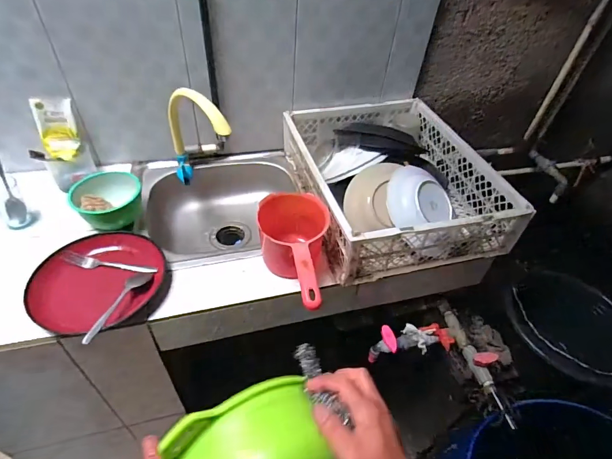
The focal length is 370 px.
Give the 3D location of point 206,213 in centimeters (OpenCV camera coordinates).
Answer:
(-28.0, -4.4, 106.2)

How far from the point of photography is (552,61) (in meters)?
1.06

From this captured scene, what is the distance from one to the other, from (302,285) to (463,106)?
0.87m

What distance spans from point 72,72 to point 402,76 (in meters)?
0.78

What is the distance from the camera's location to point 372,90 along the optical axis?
101.1 centimetres

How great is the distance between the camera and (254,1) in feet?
2.58

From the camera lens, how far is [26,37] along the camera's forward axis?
73.8 centimetres

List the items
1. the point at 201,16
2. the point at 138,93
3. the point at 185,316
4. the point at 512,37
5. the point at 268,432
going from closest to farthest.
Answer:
the point at 268,432 < the point at 185,316 < the point at 201,16 < the point at 138,93 < the point at 512,37

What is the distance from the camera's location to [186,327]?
2.296 feet

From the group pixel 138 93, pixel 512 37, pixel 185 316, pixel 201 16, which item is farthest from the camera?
pixel 512 37

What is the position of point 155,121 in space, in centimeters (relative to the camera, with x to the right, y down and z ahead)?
(-36.7, -26.4, 92.2)

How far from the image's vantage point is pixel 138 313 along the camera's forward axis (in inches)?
26.02

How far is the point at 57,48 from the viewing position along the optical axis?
0.76 metres

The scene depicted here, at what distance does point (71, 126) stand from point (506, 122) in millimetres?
1252

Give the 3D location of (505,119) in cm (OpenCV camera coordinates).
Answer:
(65.5, -36.2, 119.8)

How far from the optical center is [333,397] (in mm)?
398

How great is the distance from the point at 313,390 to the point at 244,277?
13.96 inches

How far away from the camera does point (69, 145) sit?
857mm

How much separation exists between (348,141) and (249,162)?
1.040 feet

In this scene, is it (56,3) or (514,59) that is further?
(514,59)

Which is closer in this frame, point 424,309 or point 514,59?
point 424,309

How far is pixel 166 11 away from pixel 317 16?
0.32 metres

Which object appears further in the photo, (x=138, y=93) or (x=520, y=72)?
(x=520, y=72)
